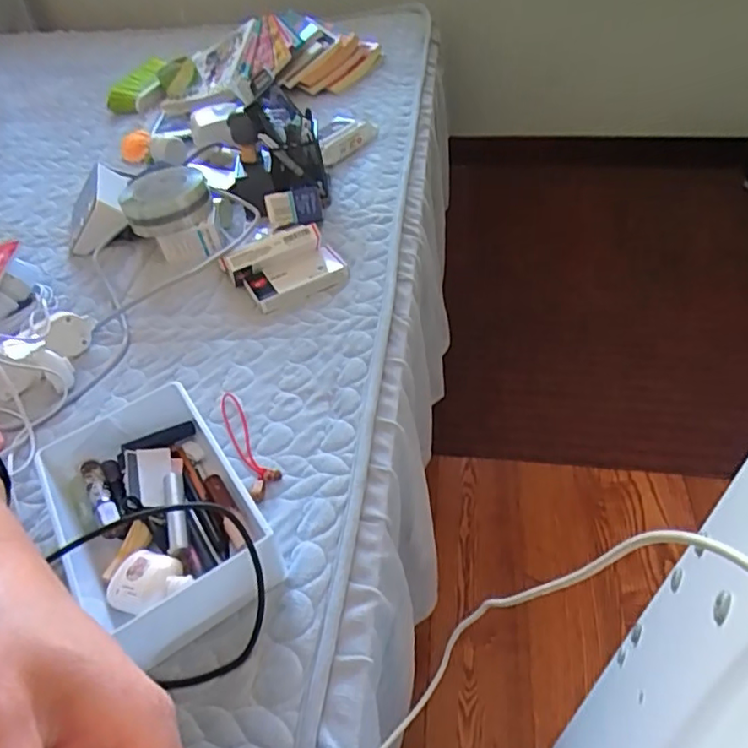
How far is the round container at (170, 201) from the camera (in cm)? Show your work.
Edge pixels: (122, 211), (208, 186)
Physical size ≈ 13.0 cm
Size in pixels = √((208 − 122)² + (211 − 186)²) = 90 px
Focal length ≈ 600 px
Depth = focal length × physical size / size in pixels = 600 × 13.0 / 90 = 86.7 cm
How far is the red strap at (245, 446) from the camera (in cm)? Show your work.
Edge pixels: (223, 393), (264, 497)
Physical size ≈ 11.4 cm
Size in pixels = √((264 − 223)² + (497 − 393)²) = 112 px
Depth = focal length × physical size / size in pixels = 600 × 11.4 / 112 = 61.1 cm
